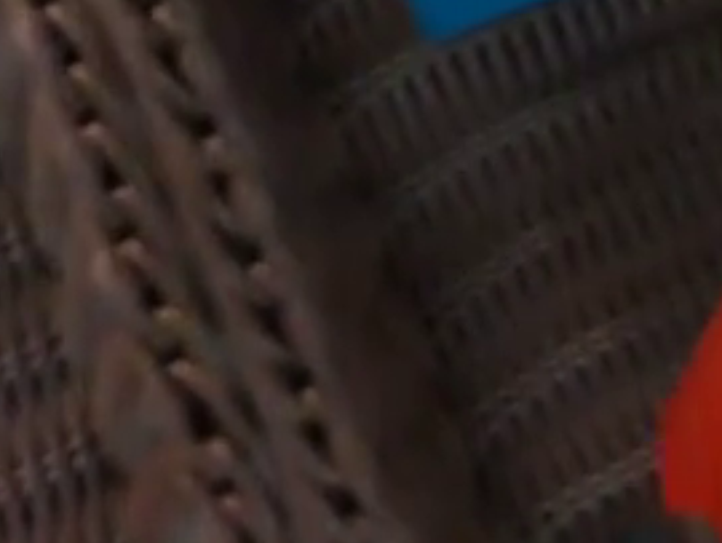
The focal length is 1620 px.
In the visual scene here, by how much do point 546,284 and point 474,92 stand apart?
43mm

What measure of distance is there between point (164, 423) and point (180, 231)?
0.110 feet

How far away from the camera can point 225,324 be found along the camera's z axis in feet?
0.920

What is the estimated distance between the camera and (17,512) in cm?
33.2

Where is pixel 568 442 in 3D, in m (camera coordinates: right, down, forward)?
(0.041, 0.034, 0.325)

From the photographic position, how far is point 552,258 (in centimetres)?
32.9

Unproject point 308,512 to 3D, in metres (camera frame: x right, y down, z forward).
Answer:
(-0.009, 0.040, 0.275)

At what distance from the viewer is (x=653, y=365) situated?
32.6 centimetres

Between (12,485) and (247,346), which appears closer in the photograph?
(247,346)

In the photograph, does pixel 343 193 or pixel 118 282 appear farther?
pixel 343 193

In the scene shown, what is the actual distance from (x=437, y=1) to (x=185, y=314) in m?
0.078

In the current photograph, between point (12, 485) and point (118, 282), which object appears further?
point (12, 485)

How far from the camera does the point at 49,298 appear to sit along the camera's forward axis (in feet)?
1.104

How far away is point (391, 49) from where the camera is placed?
0.335 metres

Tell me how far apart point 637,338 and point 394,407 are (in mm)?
59

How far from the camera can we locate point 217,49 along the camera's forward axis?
0.288m

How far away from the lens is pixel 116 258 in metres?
0.286

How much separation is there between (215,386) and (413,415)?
4.2 centimetres

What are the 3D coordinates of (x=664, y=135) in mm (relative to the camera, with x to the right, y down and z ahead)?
(62, -28, 331)

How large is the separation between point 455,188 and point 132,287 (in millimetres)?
77

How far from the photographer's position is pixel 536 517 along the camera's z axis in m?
0.324
